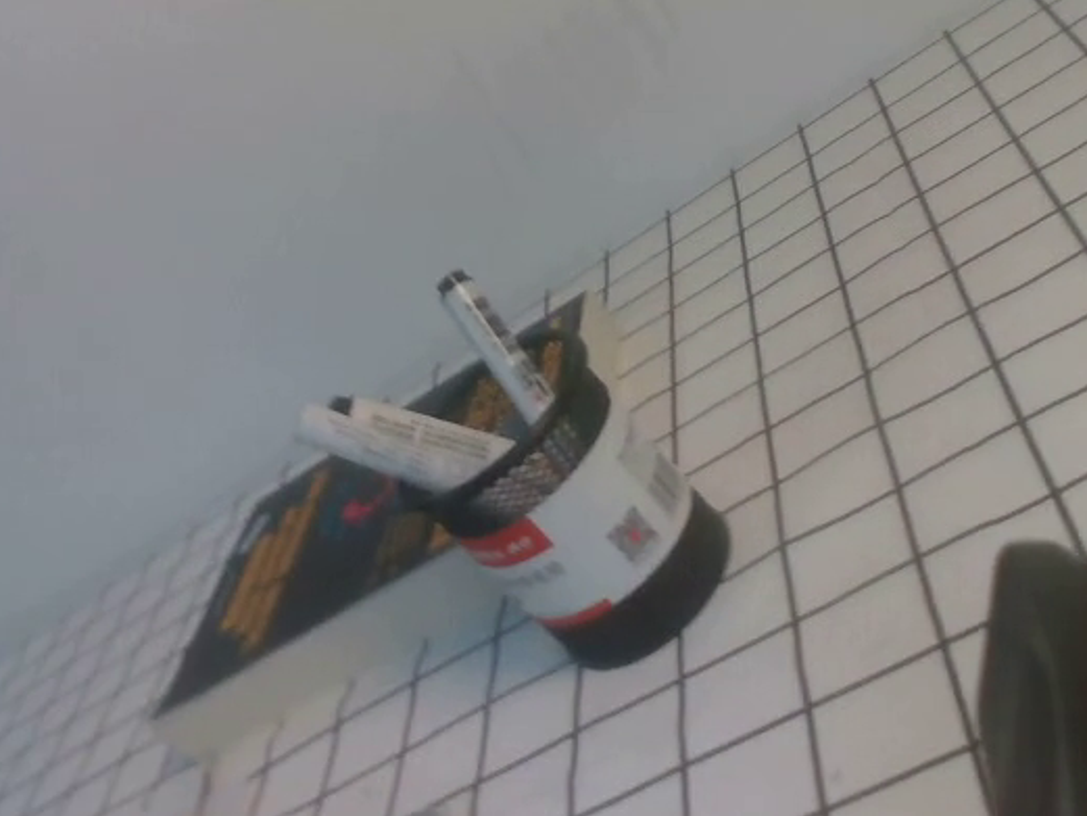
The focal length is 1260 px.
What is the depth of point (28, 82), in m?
0.772
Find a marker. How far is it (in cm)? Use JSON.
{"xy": [482, 326], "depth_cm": 46.4}
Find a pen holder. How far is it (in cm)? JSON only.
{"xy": [591, 529], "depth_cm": 44.9}
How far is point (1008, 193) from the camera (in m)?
0.549
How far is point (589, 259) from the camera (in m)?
0.820
